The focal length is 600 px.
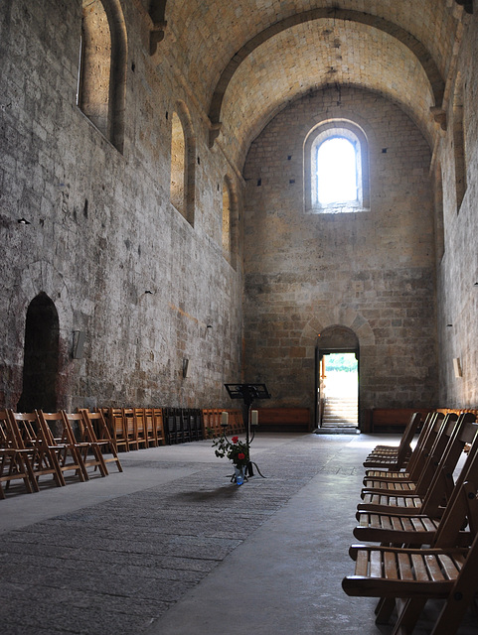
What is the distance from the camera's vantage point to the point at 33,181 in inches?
310

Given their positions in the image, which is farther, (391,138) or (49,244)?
(391,138)

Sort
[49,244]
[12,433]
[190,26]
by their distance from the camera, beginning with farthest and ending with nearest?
[190,26] > [49,244] > [12,433]

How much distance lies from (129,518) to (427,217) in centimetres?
1657

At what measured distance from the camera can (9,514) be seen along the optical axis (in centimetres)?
409

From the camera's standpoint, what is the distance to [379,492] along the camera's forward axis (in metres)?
3.27

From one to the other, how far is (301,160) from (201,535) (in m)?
17.4

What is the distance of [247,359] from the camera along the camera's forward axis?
1912cm

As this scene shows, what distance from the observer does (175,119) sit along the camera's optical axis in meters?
14.1

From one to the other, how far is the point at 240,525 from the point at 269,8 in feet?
48.1

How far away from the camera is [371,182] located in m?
19.0

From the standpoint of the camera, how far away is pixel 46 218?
26.8 ft

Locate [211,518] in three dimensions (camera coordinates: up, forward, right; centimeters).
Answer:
(-131, 392, -18)

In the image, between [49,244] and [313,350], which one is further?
[313,350]

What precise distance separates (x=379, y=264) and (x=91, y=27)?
11166mm

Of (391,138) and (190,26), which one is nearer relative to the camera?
(190,26)

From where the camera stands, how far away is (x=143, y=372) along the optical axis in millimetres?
11203

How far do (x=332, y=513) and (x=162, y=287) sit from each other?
8.78 meters

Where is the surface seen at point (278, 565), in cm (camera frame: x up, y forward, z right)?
(-117, 283, 19)

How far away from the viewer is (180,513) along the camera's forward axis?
4066mm

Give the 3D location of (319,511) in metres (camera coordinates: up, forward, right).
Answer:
(-1.35, 4.17, 0.56)

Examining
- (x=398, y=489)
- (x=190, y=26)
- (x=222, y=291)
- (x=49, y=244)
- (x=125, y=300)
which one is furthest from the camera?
(x=222, y=291)

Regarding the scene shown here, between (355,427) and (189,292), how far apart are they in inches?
348
